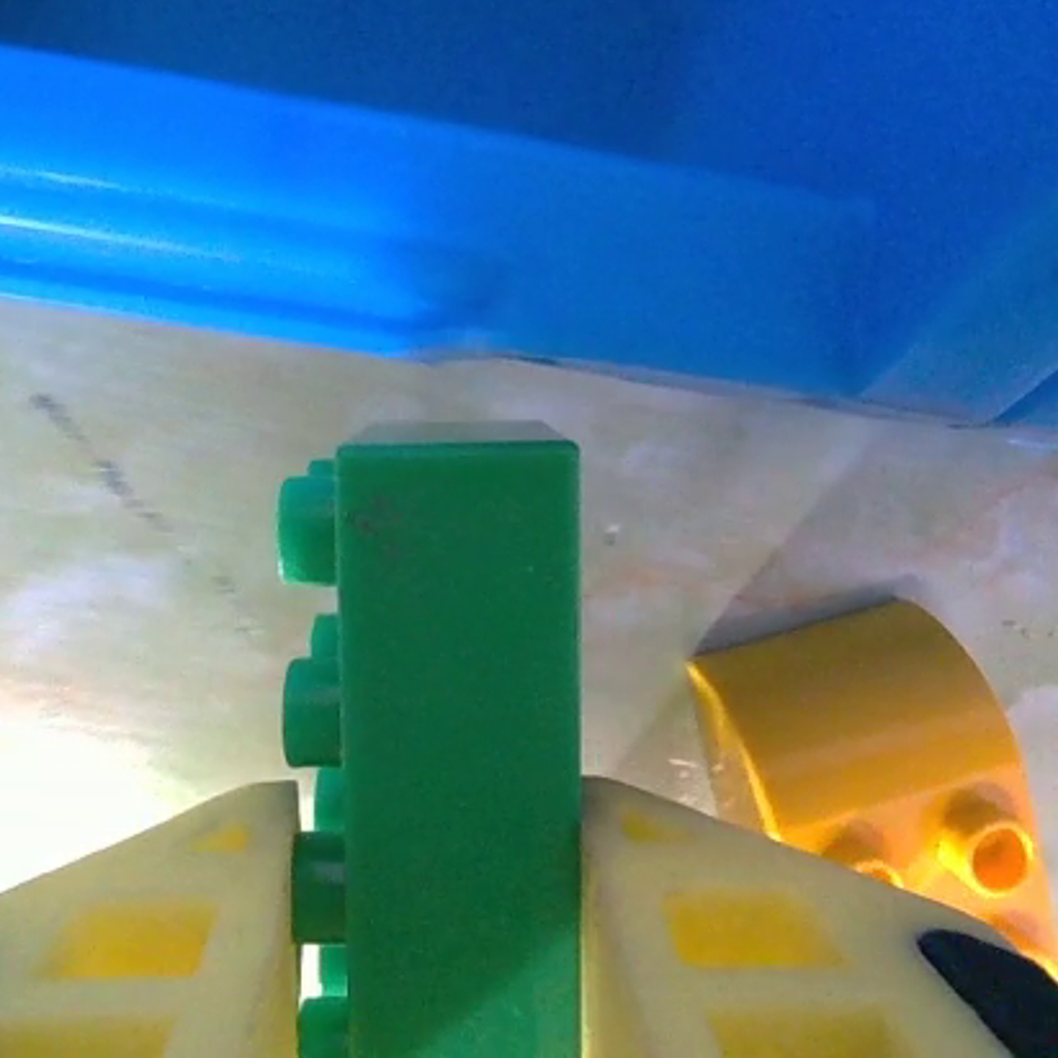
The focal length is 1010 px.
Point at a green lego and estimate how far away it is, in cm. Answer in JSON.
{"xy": [441, 866], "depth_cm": 7.9}
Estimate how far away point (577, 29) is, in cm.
12.4
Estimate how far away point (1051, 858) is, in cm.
13.9
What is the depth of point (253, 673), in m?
0.127
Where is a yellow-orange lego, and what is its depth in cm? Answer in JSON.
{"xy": [858, 734], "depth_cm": 11.9}
